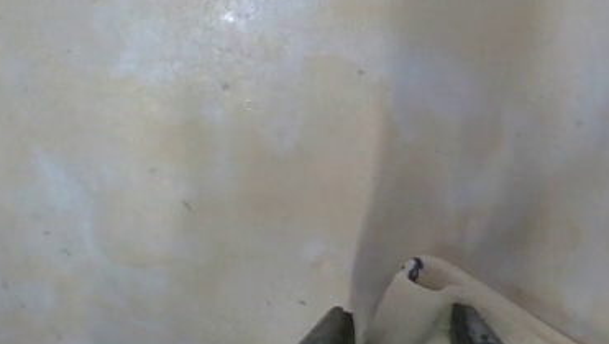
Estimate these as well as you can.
Prompt: please estimate depth for the point at (278, 148)
Answer in a sentence.
Response: In this image, the depth of the point at (278, 148) is roughly 14.8 cm.

Prompt: Estimate how far the point at (501, 71) lies from the point at (278, 148) in the physical scene. Answer in a sentence.
Response: Measured point to point, the point at (278, 148) and the point at (501, 71) are 4.8 cm apart.

Prompt: How far away does the point at (386, 199) sit from the point where this was shot? Answer in a sentence.
Response: The estimated depth of the point at (386, 199) from the camera is 14.3 cm.

Prompt: Find the depth of the point at (99, 292). Answer in a sentence.
Response: The depth of the point at (99, 292) is 18.1 cm.

Prompt: Need to know if the point at (301, 318) is further from the camera than the point at (453, 171). Write 1 for yes and 0 for no.
Response: 1

Prompt: Camera distance of the point at (501, 71)? Answer in a sentence.
Response: The point at (501, 71) has a depth from the camera of 12.6 cm.

Prompt: So how far away from us is the point at (549, 123) in this picture? Answer in a sentence.
Response: In this image, the depth of the point at (549, 123) is roughly 12.6 cm.

